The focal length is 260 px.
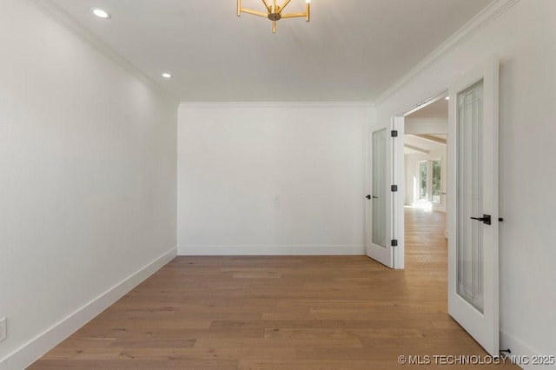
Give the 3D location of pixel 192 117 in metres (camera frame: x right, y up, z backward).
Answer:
(-1.48, 1.17, -4.44)

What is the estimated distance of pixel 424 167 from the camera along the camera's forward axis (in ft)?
43.1

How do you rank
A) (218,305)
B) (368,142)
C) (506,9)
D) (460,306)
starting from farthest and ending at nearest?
(368,142) > (218,305) > (460,306) > (506,9)

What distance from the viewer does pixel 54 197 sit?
204 cm

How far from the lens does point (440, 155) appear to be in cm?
1160

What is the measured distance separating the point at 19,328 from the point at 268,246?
3134mm

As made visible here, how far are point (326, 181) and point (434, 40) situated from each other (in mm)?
2482

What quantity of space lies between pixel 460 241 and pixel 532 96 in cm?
128

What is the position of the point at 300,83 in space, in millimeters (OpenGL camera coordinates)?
(304, 1389, -3510)

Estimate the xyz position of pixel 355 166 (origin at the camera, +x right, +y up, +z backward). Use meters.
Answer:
(1.36, 0.33, -4.46)

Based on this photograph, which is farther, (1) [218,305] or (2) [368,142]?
(2) [368,142]

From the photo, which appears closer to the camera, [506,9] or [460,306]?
[506,9]

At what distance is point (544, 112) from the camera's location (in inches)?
64.8

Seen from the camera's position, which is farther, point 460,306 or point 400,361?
point 460,306

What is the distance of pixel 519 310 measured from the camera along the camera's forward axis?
181 cm

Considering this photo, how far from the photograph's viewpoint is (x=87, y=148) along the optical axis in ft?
7.84

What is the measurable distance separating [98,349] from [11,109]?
1.87m

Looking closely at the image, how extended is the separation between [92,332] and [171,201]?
88.0 inches

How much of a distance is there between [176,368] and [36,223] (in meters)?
1.48

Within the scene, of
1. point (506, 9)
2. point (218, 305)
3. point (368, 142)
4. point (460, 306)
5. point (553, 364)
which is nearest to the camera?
point (553, 364)

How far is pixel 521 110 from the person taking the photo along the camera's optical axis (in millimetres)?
1796

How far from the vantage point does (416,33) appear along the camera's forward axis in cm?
234

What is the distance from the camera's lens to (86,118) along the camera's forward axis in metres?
2.38
